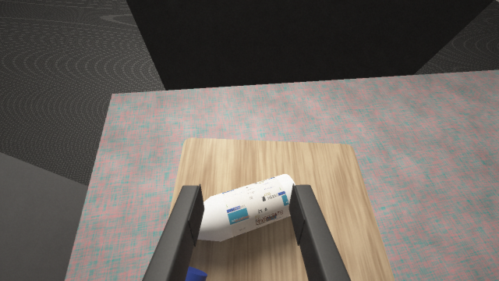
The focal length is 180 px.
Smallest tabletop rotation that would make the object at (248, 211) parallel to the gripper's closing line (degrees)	18
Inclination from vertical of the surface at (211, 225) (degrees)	59
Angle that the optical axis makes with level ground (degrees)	60
